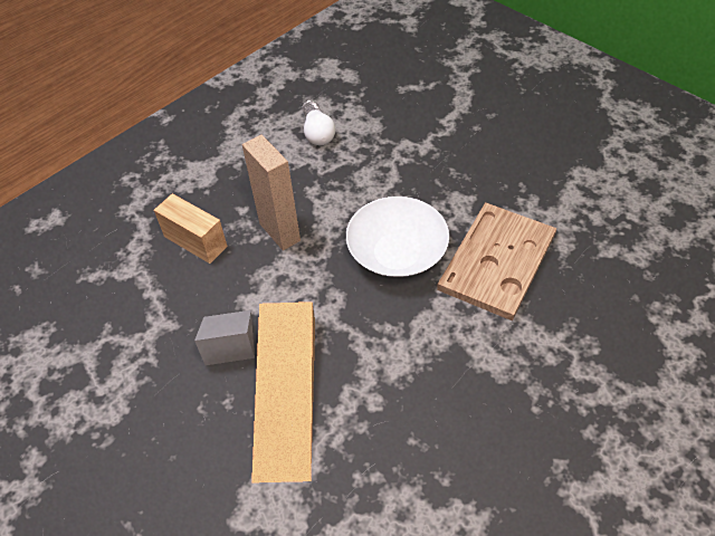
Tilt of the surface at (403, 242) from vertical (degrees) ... 90
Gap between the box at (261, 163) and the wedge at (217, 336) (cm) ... 10.2
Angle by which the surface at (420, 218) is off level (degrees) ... 44
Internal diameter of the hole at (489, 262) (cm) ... 2.3
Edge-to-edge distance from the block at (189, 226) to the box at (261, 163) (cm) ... 5.6
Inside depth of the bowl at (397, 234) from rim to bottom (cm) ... 3.5
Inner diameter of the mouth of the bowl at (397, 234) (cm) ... 13.1
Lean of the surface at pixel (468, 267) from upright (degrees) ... 90
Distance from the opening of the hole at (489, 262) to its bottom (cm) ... 1.1
